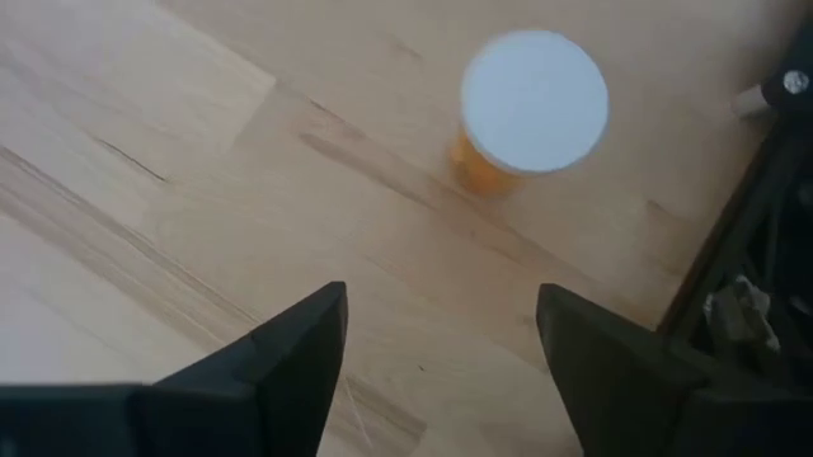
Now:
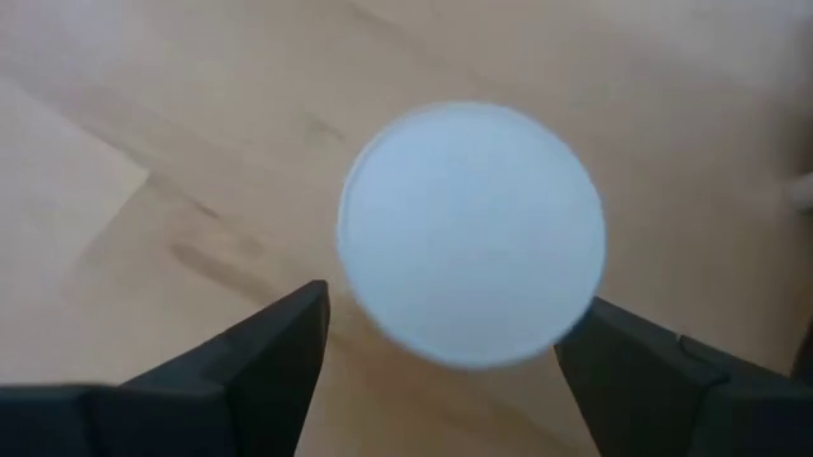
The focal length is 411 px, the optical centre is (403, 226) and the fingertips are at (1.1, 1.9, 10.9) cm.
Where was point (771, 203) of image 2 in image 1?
[722, 111]
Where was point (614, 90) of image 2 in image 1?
[622, 26]
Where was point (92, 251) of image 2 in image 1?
[241, 137]
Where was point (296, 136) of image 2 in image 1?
[386, 56]
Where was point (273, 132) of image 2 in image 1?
[368, 53]
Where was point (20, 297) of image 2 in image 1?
[194, 168]
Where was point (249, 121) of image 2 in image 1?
[349, 43]
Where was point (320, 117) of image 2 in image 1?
[405, 42]
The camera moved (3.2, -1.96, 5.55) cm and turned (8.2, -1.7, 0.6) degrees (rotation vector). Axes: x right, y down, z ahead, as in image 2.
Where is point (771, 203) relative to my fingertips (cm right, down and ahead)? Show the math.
Match in image 1: (722, 111)
Lens distortion: small
With the camera's turn undone = (722, 111) rotated by (-8.2, 1.7, -0.6) degrees = (731, 167)
Parallax in x = 731 - 771 = -40 px
Pixels from centre = 731 - 403 = 328 px
Depth = (focal length · move right - pixels from centre · move ahead) / parallax = (411 · 3.2 - 328 · 5.55) / (-40) = (1315.2 - 1820.4) / (-40) = -505.2 / (-40) = 12.6 cm
Right of the camera ≈ 11.5 cm
Down from the camera ≈ -0.7 cm
From the fingertips = (right, down, depth) - fingertips = (11.5, -0.7, 12.6) - (1.1, 1.9, 10.9) = (10.4, -2.6, 1.7) cm
Would the fingertips close on that exact spot? no
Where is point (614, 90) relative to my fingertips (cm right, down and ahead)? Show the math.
Match in image 1: (622, 26)
Lens distortion: small
With the camera's turn undone = (622, 26) rotated by (-8.2, 1.7, -0.6) degrees = (623, 90)
Parallax in x = 623 - 614 = 9 px, too small to triangulate
Depth by eye ≈ 13.6 cm
Right of the camera ≈ 7.1 cm
Down from the camera ≈ -4.6 cm
From the fingertips = (right, down, depth) - fingertips = (7.1, -4.6, 13.6) - (1.1, 1.9, 10.9) = (6.0, -6.5, 2.7) cm
Would the fingertips close on that exact spot? no
